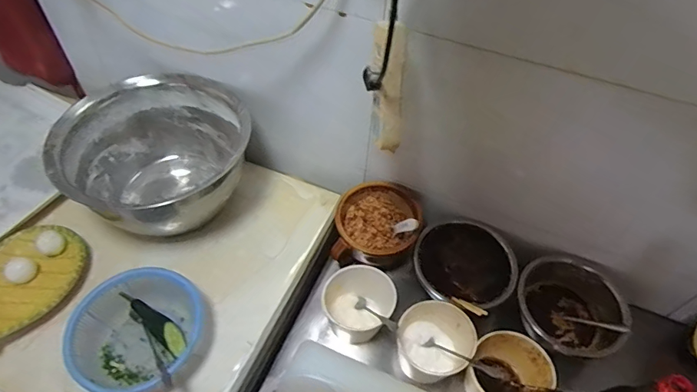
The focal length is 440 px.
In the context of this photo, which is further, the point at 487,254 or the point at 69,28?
the point at 69,28

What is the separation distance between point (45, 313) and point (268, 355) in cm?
32.7

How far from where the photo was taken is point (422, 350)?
0.70 m

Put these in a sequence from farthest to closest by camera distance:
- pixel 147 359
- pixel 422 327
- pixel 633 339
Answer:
pixel 633 339
pixel 422 327
pixel 147 359

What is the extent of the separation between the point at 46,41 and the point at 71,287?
1.788 feet

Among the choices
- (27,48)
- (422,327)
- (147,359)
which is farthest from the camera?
(27,48)

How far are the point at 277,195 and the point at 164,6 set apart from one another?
0.44 metres

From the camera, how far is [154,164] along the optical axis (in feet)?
2.81

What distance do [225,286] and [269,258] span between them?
0.08m

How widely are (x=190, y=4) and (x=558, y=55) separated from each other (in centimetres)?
71.2

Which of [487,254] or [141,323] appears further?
[487,254]

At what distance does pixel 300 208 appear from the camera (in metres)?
0.82

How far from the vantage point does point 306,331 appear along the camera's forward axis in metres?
0.77

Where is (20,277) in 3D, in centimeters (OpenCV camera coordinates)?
(-51.2, 12.8, 69.2)

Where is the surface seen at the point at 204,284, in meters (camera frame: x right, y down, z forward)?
(-0.233, 0.142, 0.717)

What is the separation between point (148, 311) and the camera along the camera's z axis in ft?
2.19

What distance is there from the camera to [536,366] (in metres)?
0.66

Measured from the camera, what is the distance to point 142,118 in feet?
2.70

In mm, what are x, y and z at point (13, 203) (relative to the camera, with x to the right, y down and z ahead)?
(-582, 13, 770)

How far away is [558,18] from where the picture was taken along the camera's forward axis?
0.52 metres

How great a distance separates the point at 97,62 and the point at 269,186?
44.6 cm

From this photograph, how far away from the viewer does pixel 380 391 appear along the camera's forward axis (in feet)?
2.12
